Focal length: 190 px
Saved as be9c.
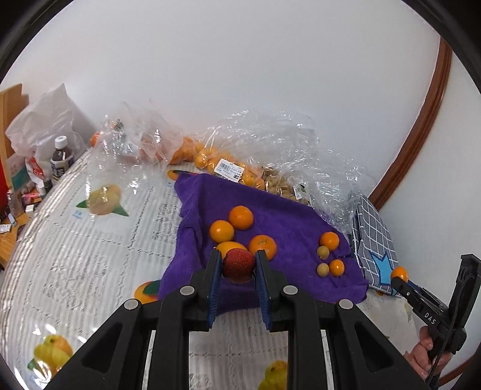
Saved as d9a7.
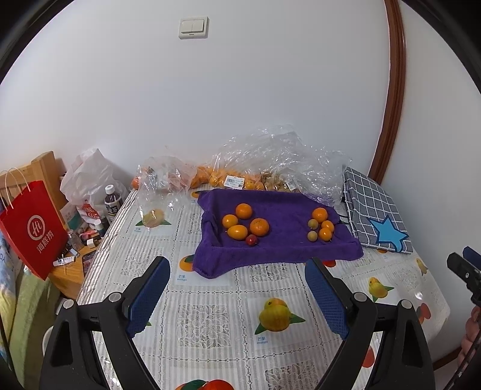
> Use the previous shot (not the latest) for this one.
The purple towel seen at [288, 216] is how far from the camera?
38.7 cm
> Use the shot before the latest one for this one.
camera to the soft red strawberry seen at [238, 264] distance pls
10.8 cm
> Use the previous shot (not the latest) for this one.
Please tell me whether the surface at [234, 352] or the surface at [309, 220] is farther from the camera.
The surface at [309, 220]
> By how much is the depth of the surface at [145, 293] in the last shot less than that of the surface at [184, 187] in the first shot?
23.1 cm
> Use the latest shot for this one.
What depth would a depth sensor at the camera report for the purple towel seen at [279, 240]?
40.2 cm
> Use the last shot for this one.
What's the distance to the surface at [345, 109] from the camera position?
53.9 cm
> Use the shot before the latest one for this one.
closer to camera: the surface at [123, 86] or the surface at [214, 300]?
The surface at [214, 300]
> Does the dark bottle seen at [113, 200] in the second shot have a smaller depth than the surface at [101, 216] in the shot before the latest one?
No
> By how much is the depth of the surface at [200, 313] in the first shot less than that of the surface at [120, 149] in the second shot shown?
49.5 cm
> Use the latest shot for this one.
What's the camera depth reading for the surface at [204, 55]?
41.7 cm
